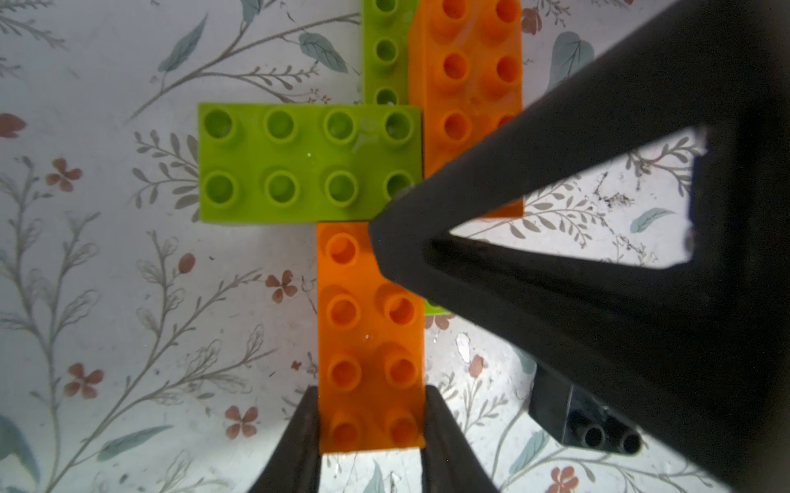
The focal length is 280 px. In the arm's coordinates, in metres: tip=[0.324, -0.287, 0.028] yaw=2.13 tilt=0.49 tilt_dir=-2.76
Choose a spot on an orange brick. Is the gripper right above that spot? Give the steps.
Orange brick: pixel (371, 315)
Spot straight below the gripper: (376, 399)
Gap right in the picture ≈ -0.003 m
Gap up in the picture ≈ 0.030 m
Picture right, in the arm's axes = (cos(yaw), sin(yaw)) = (cos(2.13), sin(2.13)) = (-0.531, 0.848)
Picture up, in the arm's axes = (-sin(yaw), cos(yaw)) = (-0.848, -0.531)
Move = gap right × picture right + gap up × picture up = -0.003 × (-0.531, 0.848) + 0.030 × (-0.848, -0.531) = (-0.024, -0.018) m
New position = tip + move = (0.324, -0.287) + (-0.024, -0.018) = (0.300, -0.305) m
Length of the move = √((-0.024)² + (-0.018)²) = 0.030 m
Lined up (within 0.02 m)? 0.030 ≥ 0.02, so no
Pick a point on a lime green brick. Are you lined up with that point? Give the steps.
Lime green brick: pixel (294, 163)
Spot straight below the gripper: (376, 399)
Gap right in the picture ≈ -0.024 m
Gap up in the picture ≈ 0.071 m
Picture right, in the arm's axes = (cos(yaw), sin(yaw)) = (cos(2.13), sin(2.13)) = (-0.531, 0.848)
Picture up, in the arm's axes = (-sin(yaw), cos(yaw)) = (-0.848, -0.531)
Move = gap right × picture right + gap up × picture up = -0.024 × (-0.531, 0.848) + 0.071 × (-0.848, -0.531) = (-0.047, -0.058) m
New position = tip + move = (0.324, -0.287) + (-0.047, -0.058) = (0.277, -0.345) m
Length of the move = √((-0.047)² + (-0.058)²) = 0.075 m
Lined up (within 0.02 m)? 0.075 ≥ 0.02, so no
